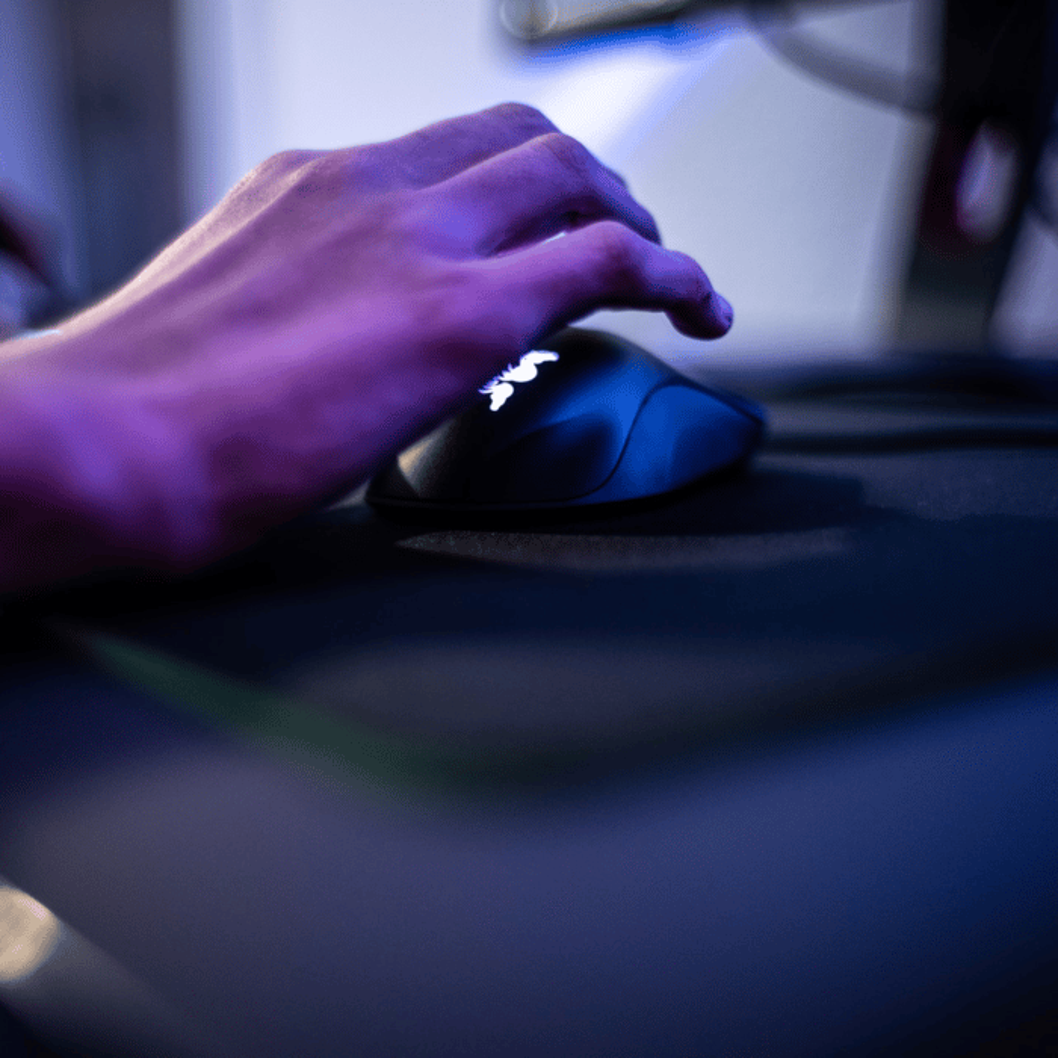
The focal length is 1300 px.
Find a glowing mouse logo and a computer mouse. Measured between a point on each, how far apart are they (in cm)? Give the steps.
Glowing mouse logo: pixel (514, 375), depth ≈ 38.3 cm
Computer mouse: pixel (572, 434), depth ≈ 37.2 cm
Gap in the image plane ≈ 2.5 cm
Depth gap = 38.3 - 37.2 = 1.1 cm
Total distance = √(gap in the image plane² + depth gap²) = √(2.5² + 1.1²) = 2.7 cm
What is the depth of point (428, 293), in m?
0.337
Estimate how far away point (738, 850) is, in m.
0.264
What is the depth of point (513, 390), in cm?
38.0
